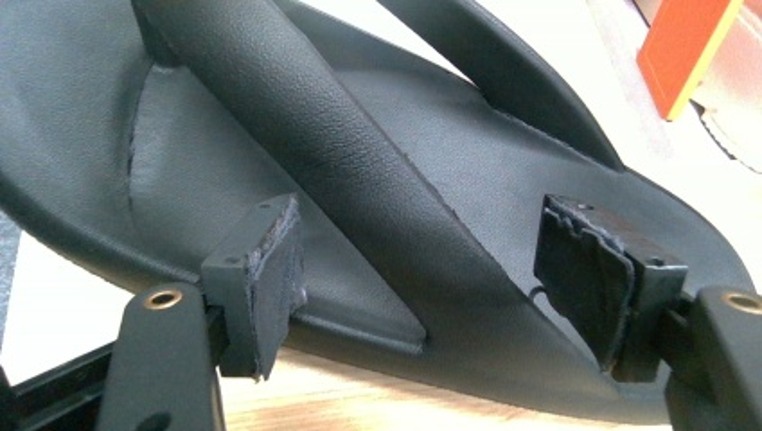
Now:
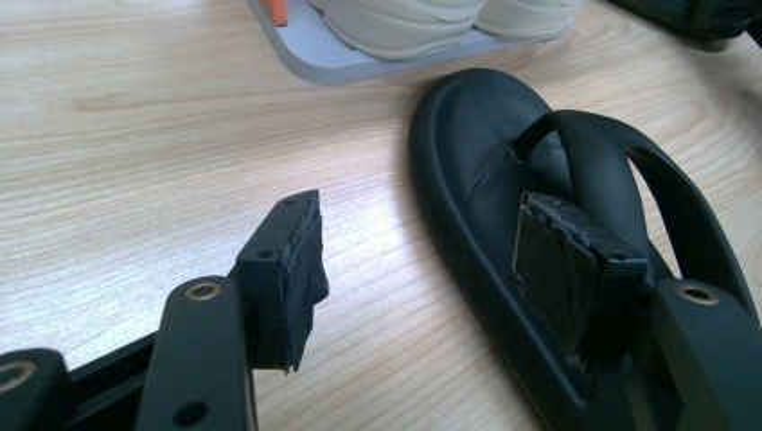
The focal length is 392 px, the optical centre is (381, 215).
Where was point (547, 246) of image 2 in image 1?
on the gripper
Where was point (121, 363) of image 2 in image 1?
on the gripper
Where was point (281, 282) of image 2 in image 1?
on the gripper
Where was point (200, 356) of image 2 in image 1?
on the gripper
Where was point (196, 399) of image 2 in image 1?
on the gripper
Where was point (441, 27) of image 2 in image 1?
out of view
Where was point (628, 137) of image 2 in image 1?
out of view
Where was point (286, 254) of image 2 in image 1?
on the gripper
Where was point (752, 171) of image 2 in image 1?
out of view
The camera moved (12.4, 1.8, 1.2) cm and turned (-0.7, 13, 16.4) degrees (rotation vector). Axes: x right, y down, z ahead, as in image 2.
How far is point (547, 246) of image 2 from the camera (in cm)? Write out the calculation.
Same point in image 1: it moves with the camera, so can't triangulate
Depth ≈ 9.2 cm
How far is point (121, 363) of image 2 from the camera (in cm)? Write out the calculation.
Same point in image 1: it moves with the camera, so can't triangulate
Depth ≈ 6.3 cm
